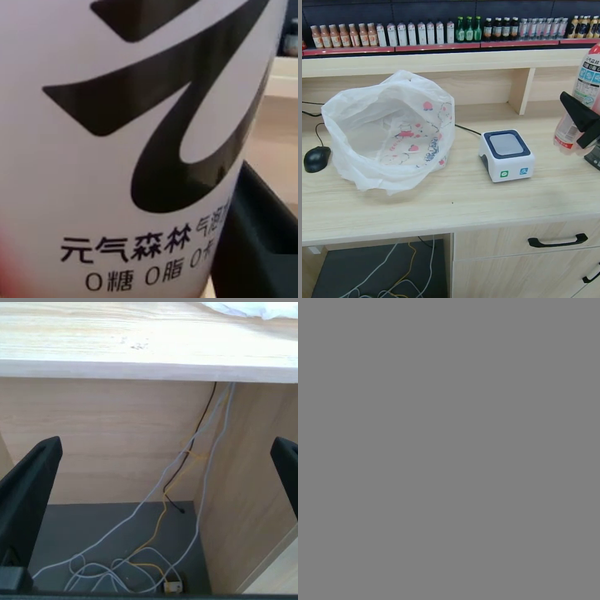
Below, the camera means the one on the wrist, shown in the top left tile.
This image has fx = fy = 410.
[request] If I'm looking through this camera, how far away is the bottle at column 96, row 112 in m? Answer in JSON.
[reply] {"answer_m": 0.058}
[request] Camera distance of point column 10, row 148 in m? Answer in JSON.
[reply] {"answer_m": 0.060}
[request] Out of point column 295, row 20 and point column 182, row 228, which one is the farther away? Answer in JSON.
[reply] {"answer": "point column 295, row 20"}
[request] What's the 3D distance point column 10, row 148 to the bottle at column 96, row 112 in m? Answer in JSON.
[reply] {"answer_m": 0.015}
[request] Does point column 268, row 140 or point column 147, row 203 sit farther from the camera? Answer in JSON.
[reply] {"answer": "point column 268, row 140"}
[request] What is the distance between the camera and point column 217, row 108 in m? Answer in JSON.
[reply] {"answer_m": 0.066}
